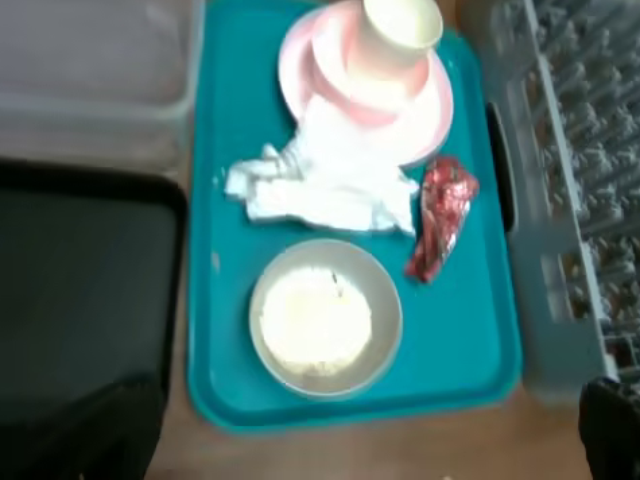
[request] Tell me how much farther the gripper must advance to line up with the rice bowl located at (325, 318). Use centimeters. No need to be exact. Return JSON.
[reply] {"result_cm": 23}
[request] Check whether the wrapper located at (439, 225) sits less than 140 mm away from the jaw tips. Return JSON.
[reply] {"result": false}
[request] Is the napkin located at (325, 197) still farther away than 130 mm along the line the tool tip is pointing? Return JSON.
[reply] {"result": true}
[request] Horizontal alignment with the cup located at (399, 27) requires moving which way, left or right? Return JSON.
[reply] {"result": "right"}
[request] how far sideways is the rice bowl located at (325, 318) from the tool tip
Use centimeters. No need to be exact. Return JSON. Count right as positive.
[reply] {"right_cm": -4}
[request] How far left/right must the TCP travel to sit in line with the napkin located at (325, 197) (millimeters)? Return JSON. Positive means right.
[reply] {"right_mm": -43}
